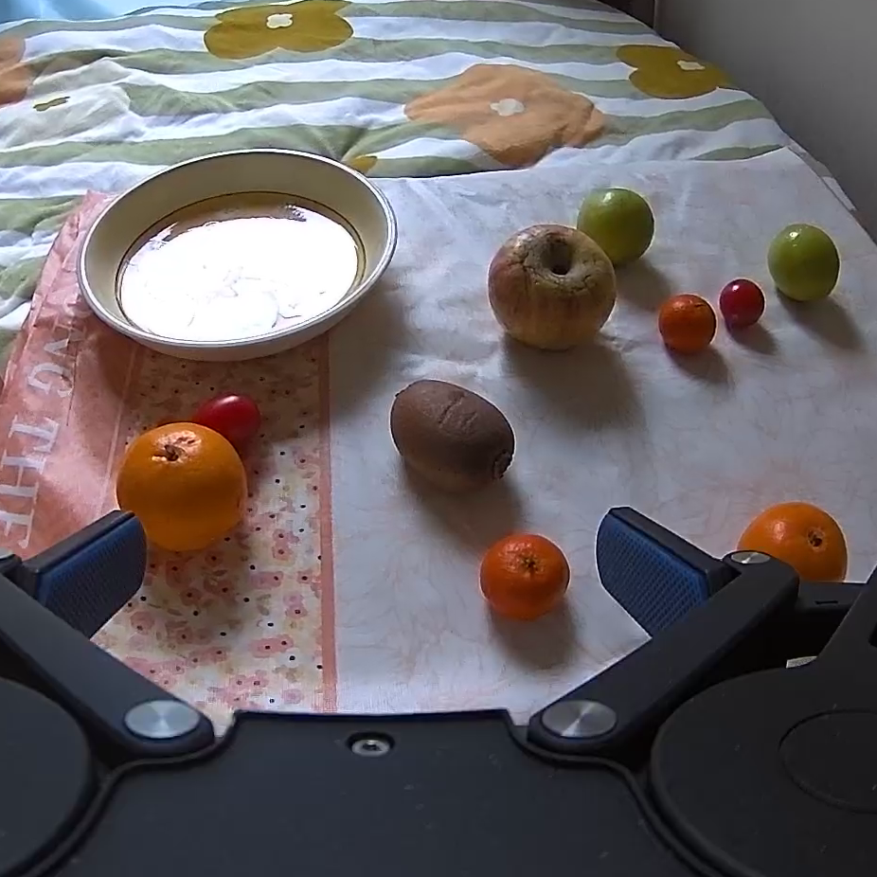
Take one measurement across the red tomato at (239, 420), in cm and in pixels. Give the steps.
Actual span ~ 3.0 cm
Opposite edges: (209, 401), (258, 433)
Span in pixels = sqrt((258 - 209)**2 + (433 - 401)**2) = 59 px
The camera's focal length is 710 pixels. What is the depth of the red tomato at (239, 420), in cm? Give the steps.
Depth = focal length * actual span / span in pixels = 710 * 3.0 / 59 = 36.1 cm
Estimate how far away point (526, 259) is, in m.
0.374
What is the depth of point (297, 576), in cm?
31.0
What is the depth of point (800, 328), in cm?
42.0
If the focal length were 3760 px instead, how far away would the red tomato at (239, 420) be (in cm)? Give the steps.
Depth = focal length * actual span / span in pixels = 3760 * 3.0 / 59 = 191.2 cm
